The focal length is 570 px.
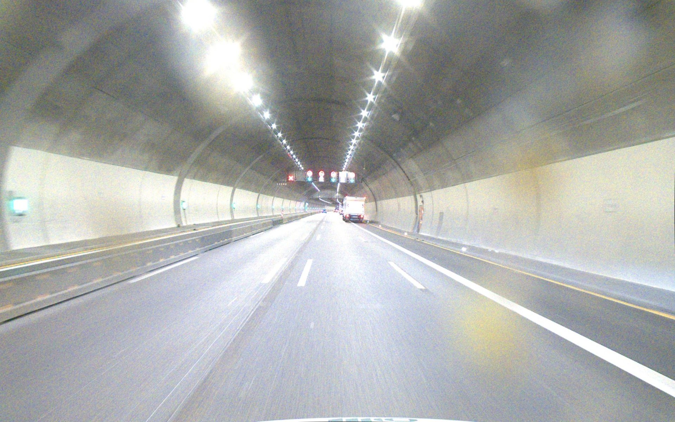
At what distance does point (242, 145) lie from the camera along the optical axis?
44682mm

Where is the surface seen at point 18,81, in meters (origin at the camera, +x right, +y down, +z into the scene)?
(-8.80, -3.26, 15.42)

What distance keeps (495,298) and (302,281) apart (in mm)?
4077

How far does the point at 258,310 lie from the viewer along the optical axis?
28.2 feet

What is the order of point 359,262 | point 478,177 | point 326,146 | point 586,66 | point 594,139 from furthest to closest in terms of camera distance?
point 326,146 > point 478,177 > point 359,262 > point 594,139 > point 586,66

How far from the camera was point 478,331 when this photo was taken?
24.1 ft

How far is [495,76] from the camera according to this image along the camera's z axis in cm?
1777

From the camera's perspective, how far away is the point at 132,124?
24052 millimetres

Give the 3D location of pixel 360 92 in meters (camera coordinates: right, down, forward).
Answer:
(0.98, -6.02, 31.09)

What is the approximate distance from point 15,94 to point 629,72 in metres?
15.6

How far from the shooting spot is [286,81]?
3070cm

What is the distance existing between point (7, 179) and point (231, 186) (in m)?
36.7

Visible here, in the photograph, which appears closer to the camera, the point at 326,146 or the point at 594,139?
the point at 594,139

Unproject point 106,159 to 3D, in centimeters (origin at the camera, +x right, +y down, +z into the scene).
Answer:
(-984, -192, 2359)

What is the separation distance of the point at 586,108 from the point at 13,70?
14827mm

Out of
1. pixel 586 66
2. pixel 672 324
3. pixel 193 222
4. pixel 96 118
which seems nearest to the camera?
pixel 672 324

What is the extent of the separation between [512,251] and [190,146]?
20.2m

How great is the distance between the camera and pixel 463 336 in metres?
7.07

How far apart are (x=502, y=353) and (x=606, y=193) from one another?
10097 mm

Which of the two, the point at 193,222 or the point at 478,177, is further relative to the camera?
the point at 193,222

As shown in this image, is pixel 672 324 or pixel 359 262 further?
pixel 359 262

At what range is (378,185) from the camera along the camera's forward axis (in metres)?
72.7

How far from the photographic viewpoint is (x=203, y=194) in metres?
43.0
